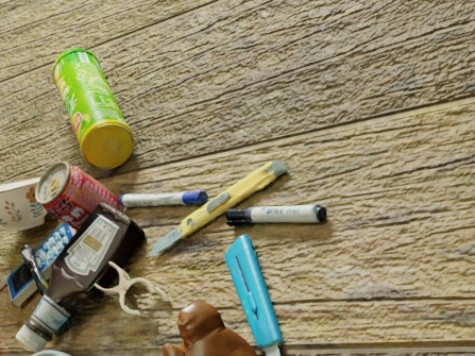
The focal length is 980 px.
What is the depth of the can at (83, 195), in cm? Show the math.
Edge pixels: (54, 163), (118, 209)
Real size across the line of sight ≈ 9.7 cm
Apparent size = √((118 - 54)² + (209 - 163)²) = 79 px
Depth = focal length · real size / apparent size = 980 · 9.7 / 79 = 120.3 cm
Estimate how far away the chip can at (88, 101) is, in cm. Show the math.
Edge pixels: (71, 48), (116, 167)
Real size across the line of sight ≈ 17.1 cm
Apparent size = √((116 - 71)² + (167 - 48)²) = 127 px
Depth = focal length · real size / apparent size = 980 · 17.1 / 127 = 132.0 cm
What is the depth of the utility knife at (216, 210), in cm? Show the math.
Edge pixels: (148, 252), (285, 163)
Real size across the line of sight ≈ 18.2 cm
Apparent size = √((285 - 148)² + (252 - 163)²) = 163 px
Depth = focal length · real size / apparent size = 980 · 18.2 / 163 = 109.4 cm
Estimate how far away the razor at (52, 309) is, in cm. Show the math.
Edge pixels: (21, 250), (67, 325)
Real size across the line of sight ≈ 11.0 cm
Apparent size = √((67 - 21)² + (325 - 250)²) = 88 px
Depth = focal length · real size / apparent size = 980 · 11.0 / 88 = 122.5 cm
